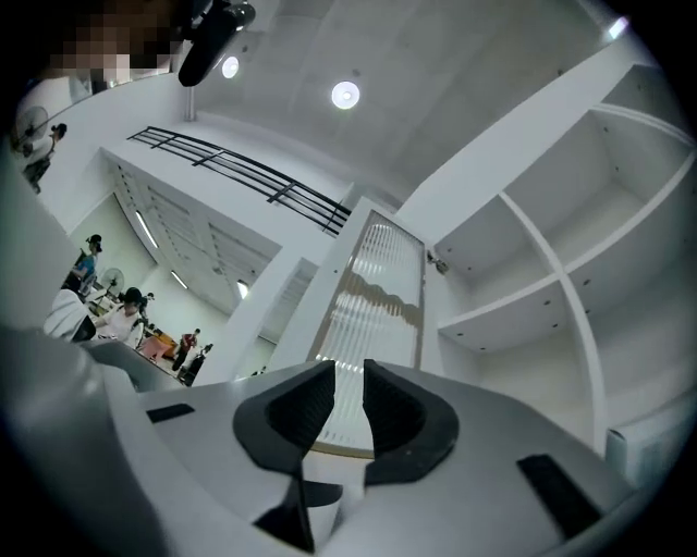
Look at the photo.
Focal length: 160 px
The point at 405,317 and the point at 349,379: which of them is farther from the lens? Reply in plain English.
The point at 405,317, it's more distant.
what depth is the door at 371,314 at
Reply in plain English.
298mm or so.
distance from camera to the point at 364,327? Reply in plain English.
Depth: 279mm.
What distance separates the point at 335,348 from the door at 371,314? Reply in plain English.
Roughly 93mm in a straight line.
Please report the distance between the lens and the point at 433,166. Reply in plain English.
Its depth is about 2848mm.
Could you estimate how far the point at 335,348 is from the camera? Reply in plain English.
I'd estimate 241mm.
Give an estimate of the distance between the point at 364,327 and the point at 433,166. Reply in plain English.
I'd say 3956mm.
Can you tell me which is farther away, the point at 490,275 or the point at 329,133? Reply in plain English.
The point at 329,133 lies farther out.
